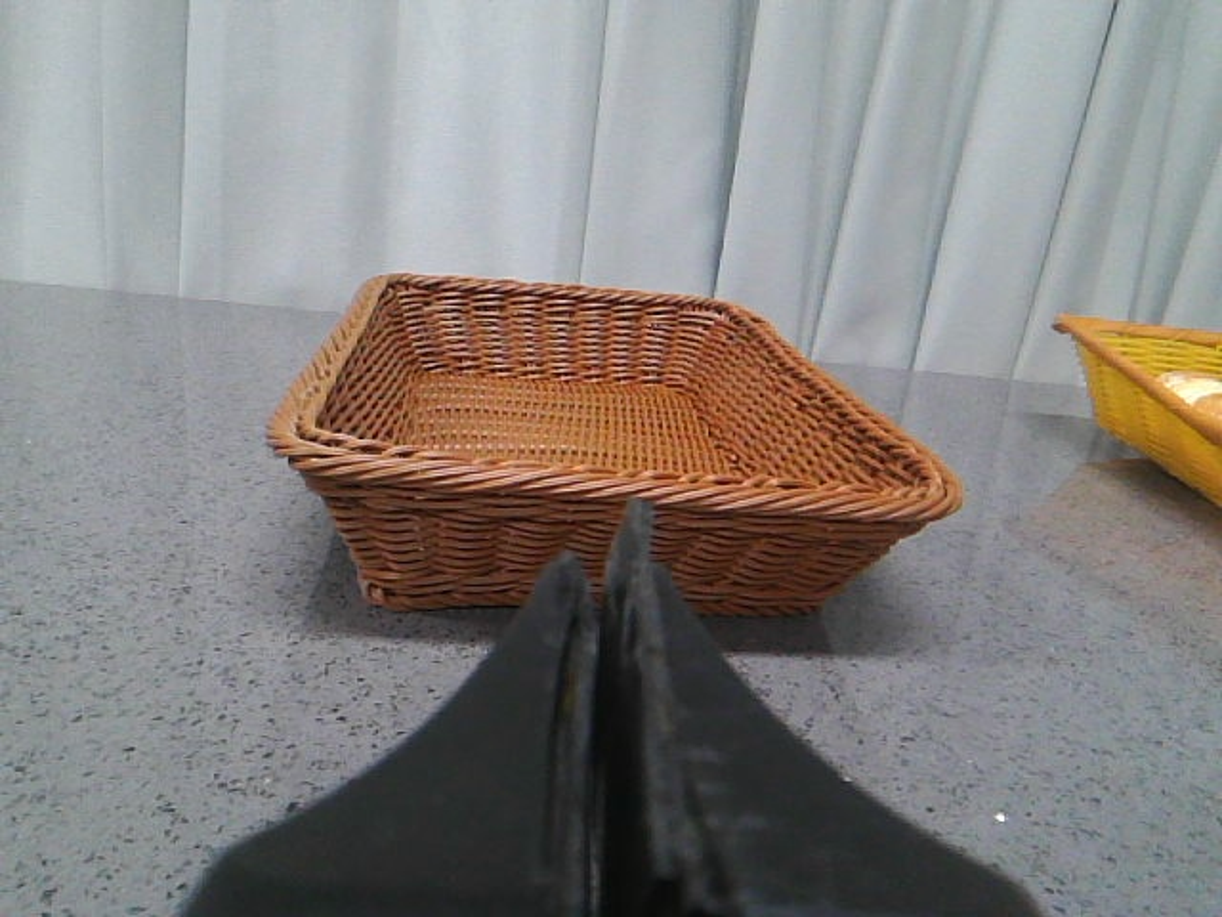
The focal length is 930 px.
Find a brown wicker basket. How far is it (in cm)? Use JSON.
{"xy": [611, 488], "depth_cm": 29.1}
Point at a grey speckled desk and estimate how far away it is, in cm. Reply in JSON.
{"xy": [155, 575], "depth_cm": 33.6}
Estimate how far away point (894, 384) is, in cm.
76.9
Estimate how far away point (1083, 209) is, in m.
0.804
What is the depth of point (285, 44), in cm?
69.7
